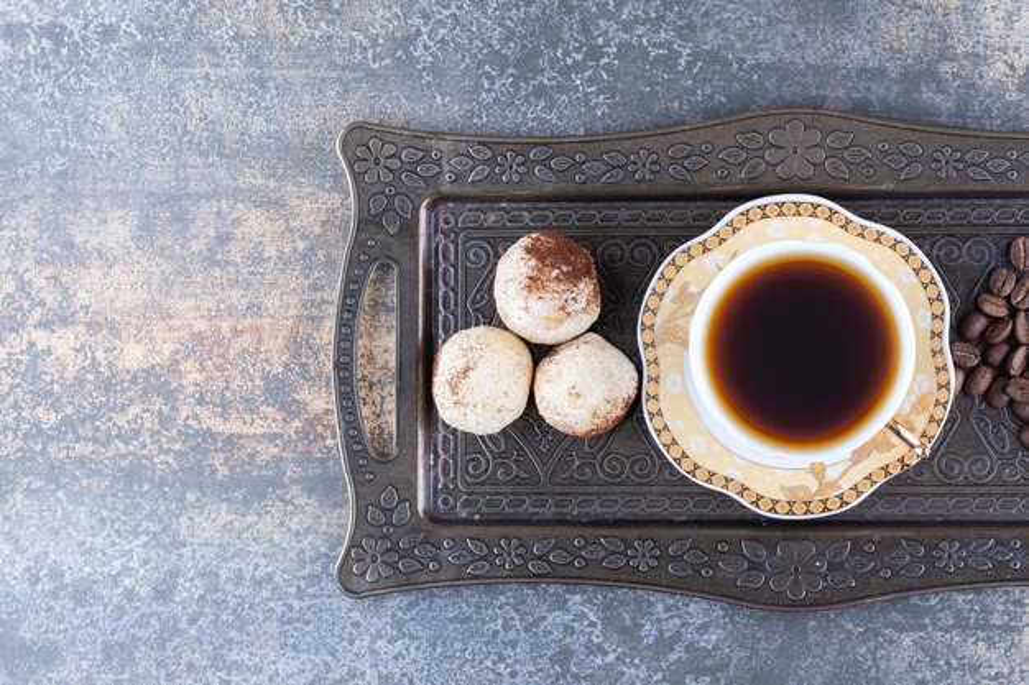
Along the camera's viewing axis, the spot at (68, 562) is 0.70m out.
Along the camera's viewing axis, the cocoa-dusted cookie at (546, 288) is 0.61m out.
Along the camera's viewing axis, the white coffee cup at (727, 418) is 0.60m out.
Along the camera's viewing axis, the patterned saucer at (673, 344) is 0.62m out.
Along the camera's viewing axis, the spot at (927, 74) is 0.67m out.
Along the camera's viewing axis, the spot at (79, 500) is 0.70m out.
